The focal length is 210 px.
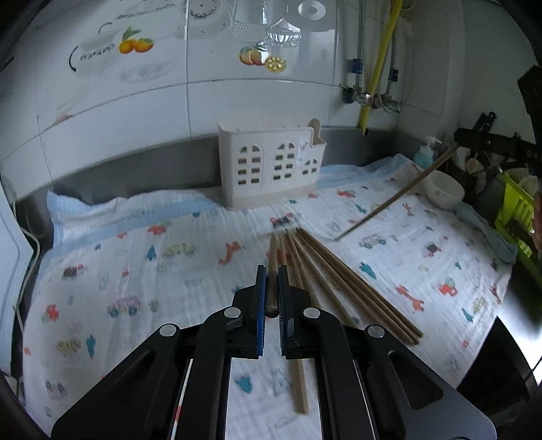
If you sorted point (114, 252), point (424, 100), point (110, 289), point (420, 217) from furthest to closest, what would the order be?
point (424, 100)
point (420, 217)
point (114, 252)
point (110, 289)

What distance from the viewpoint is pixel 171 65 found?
257mm

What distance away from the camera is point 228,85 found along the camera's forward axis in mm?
327

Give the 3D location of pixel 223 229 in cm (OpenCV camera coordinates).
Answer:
(-7.7, 1.7, 32.1)

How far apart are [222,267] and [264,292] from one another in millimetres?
176

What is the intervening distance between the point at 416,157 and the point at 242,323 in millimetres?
635

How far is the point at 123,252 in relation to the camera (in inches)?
10.38

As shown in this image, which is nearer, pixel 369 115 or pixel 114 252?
pixel 114 252

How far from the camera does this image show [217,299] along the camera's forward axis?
224 millimetres

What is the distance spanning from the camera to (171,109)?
30.8 centimetres

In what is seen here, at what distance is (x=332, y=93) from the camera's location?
42.6cm

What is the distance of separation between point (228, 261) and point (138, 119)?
298 millimetres

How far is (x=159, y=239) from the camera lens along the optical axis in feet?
0.963

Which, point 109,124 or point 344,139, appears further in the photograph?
point 344,139

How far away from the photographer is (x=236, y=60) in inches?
11.87

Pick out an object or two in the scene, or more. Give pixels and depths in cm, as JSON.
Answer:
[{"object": "utensil holder", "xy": [271, 166], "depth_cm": 33.4}, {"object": "cloth-covered counter", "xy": [142, 237], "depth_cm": 29.3}]

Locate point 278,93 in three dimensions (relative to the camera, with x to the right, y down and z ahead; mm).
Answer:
(13, -261, 379)

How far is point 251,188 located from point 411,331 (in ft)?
1.053
